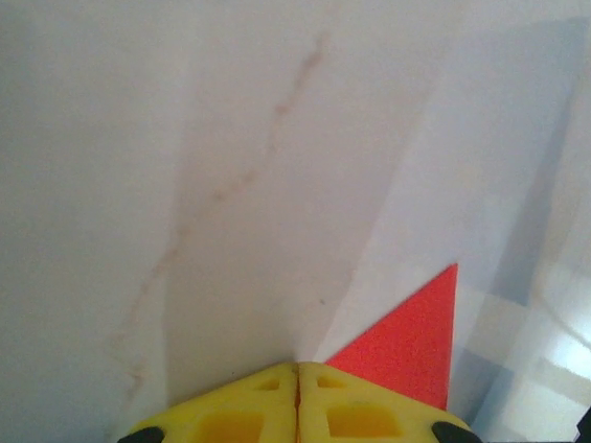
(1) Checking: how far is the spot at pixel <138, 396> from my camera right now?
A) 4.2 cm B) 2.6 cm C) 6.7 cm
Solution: C
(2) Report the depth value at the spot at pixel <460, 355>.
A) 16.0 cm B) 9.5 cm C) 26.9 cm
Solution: A
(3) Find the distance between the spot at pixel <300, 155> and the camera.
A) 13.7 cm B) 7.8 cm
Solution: B
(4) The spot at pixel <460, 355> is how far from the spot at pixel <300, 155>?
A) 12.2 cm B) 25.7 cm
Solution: A
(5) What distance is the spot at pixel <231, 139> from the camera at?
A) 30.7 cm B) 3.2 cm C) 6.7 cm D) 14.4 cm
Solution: C
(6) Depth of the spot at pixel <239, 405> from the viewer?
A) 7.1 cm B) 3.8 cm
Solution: A
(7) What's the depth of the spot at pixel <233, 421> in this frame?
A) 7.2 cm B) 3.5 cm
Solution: A
